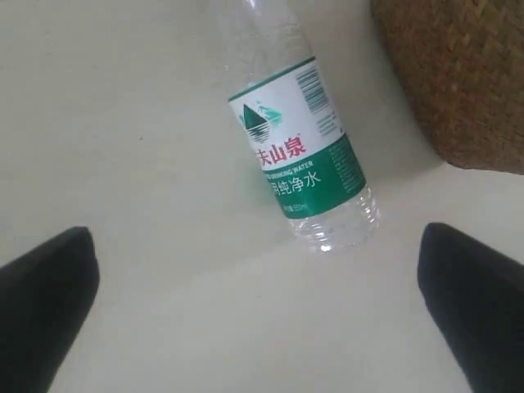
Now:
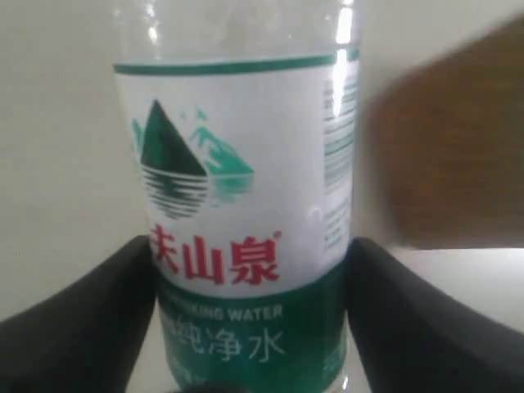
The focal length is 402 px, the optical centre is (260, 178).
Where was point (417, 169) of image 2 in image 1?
[464, 94]
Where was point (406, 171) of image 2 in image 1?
[452, 93]
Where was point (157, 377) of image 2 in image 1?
[156, 305]
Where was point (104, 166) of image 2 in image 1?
[81, 100]
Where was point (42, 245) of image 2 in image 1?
[28, 188]
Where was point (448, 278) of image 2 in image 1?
[513, 204]
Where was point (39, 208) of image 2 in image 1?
[19, 151]
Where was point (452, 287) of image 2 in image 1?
[516, 214]
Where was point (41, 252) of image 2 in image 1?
[28, 195]
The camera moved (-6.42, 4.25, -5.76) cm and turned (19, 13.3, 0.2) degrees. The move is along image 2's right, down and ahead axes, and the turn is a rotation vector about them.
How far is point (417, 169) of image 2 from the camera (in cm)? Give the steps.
In image 1: (464, 94)
Lens distortion: small
Corrected for the turn = (464, 94) rotated by (-19, -13.3, -0.2) degrees = (355, 230)
Disparity in x = 355 - 417 = -62 px
Pixels from centre = 355 - 260 = 95 px
Depth = (focal length × move right - pixels from centre × move ahead) / disparity = (402 × (-6.42) - 95 × (-5.76)) / (-62) = (-2580.84 - (-547.2)) / (-62) = -2033.64 / (-62) = 32.8 cm
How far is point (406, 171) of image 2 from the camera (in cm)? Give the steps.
In image 1: (452, 93)
Lens distortion: small
Corrected for the turn = (452, 93) rotated by (-19, -13.3, -0.2) degrees = (345, 229)
Disparity in x = 345 - 406 = -61 px
Pixels from centre = 345 - 260 = 85 px
Depth = (focal length × move right - pixels from centre × move ahead) / disparity = (402 × (-6.42) - 85 × (-5.76)) / (-61) = (-2580.84 - (-489.6)) / (-61) = -2091.24 / (-61) = 34.3 cm
